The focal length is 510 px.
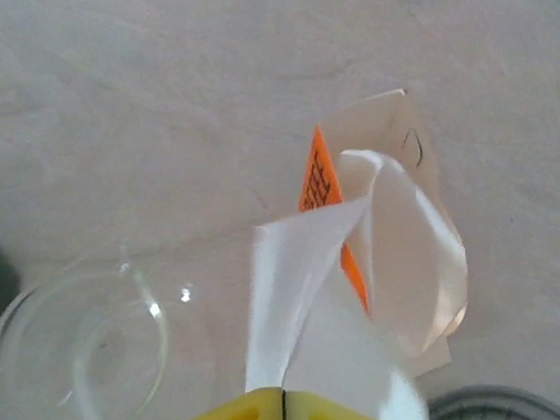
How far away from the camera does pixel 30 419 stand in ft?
0.978

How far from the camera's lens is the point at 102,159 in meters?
0.367

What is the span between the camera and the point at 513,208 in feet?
1.141

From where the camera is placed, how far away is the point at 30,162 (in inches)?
14.43

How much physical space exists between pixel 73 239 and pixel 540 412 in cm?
29.3

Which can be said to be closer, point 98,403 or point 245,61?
point 98,403

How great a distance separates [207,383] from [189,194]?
0.422ft

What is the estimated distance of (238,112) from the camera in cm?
38.1

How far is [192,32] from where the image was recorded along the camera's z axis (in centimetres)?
41.1

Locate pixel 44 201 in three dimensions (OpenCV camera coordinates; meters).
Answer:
(-0.166, -0.006, 0.354)

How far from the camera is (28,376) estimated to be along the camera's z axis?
1.011ft

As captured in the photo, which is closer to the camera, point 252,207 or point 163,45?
point 252,207

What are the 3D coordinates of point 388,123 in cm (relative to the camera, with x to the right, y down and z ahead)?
(5.5, -4.3, 25.6)

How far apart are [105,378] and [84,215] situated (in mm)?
113

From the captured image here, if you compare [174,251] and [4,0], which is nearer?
[174,251]

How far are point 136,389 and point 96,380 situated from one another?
0.026m

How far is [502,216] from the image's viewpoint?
346mm
